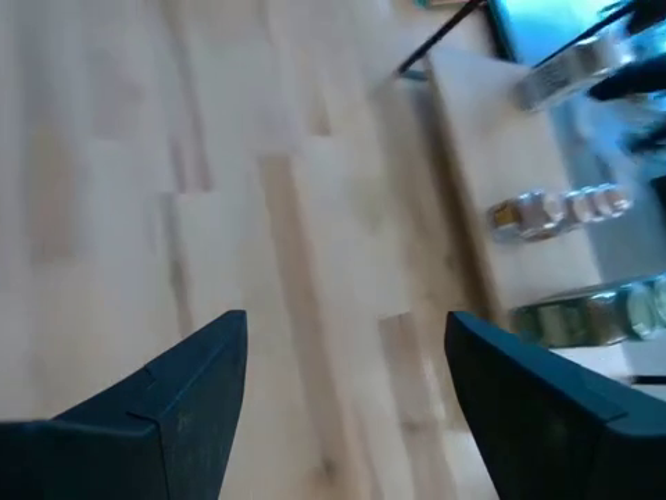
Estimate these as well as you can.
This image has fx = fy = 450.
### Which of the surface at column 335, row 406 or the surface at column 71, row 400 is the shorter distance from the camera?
surface at column 71, row 400

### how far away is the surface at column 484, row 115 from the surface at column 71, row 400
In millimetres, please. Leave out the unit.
479

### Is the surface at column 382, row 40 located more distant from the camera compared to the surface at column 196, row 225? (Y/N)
Y

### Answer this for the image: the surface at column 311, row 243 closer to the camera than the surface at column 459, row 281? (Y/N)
Y

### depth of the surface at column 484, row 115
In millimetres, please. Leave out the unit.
513

